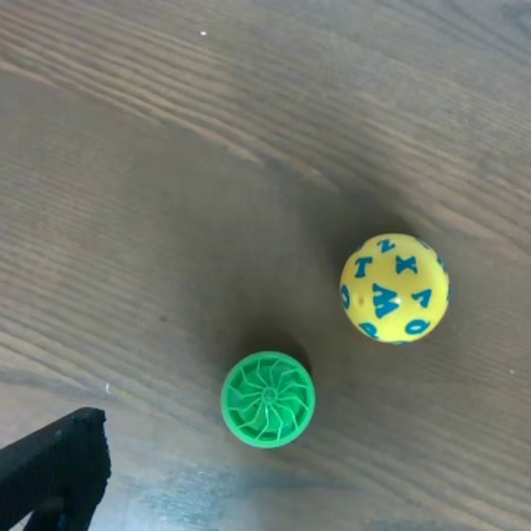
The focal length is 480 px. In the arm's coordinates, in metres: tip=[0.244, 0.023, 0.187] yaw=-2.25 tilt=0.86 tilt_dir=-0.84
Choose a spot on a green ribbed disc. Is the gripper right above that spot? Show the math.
Green ribbed disc: at (269, 396)
Spot straight below the gripper: (265, 452)
Gap right in the image ≈ -0.002 m
Gap up in the image ≈ 0.028 m
Image right, in the arm's axes = (cos(yaw), sin(yaw)) = (cos(-2.25), sin(-2.25)) = (-0.628, -0.778)
Image up, in the arm's axes = (-sin(yaw), cos(yaw)) = (0.778, -0.628)
Move = gap right * image right + gap up * image up = -0.002 * (-0.628, -0.778) + 0.028 * (0.778, -0.628) = (0.023, -0.016) m
Goal = tip + move = (0.244, 0.023) + (0.023, -0.016) = (0.267, 0.007) m
Distance to move = sqrt(0.023^2 + (-0.016)^2) = 0.028 m
Lined up (within 0.02 m)? 0.028 >= 0.02, so no
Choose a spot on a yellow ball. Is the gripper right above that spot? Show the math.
Yellow ball: at (396, 279)
Spot straight below the gripper: (265, 452)
Gap right in the image ≈ 0.060 m
Gap up in the image ≈ 0.087 m
Image right, in the arm's axes = (cos(yaw), sin(yaw)) = (cos(-2.25), sin(-2.25)) = (-0.628, -0.778)
Image up, in the arm's axes = (-sin(yaw), cos(yaw)) = (0.778, -0.628)
Move = gap right * image right + gap up * image up = 0.060 * (-0.628, -0.778) + 0.087 * (0.778, -0.628) = (0.030, -0.101) m
Goal = tip + move = (0.244, 0.023) + (0.030, -0.101) = (0.274, -0.078) m
Distance to move = sqrt(0.030^2 + (-0.101)^2) = 0.105 m
Lined up (within 0.02 m)? 0.105 >= 0.02, so no
